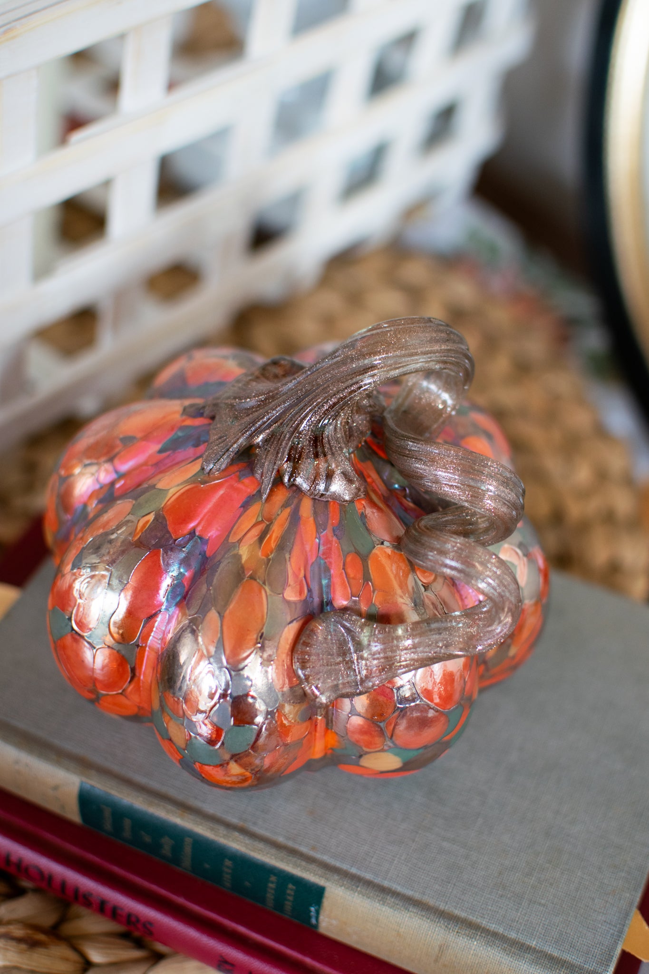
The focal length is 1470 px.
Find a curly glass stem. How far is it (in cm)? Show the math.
Location: (433, 550)
Edges: (363, 693), (459, 377)
Apparent size = √((459 − 363)² + (693 − 377)²) = 330 px
True size ≈ 8.8 cm
Distance = focal length × true size / apparent size = 1470 × 8.8 / 330 = 39.2 cm
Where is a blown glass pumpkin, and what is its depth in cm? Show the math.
Location: (295, 556)
Edges: (50, 618), (520, 501)
Apparent size = √((520 − 50)² + (618 − 501)²) = 484 px
True size ≈ 13.3 cm
Distance = focal length × true size / apparent size = 1470 × 13.3 / 484 = 40.4 cm
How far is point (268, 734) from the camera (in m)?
0.39
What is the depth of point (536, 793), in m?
0.45
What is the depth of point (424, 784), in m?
0.45
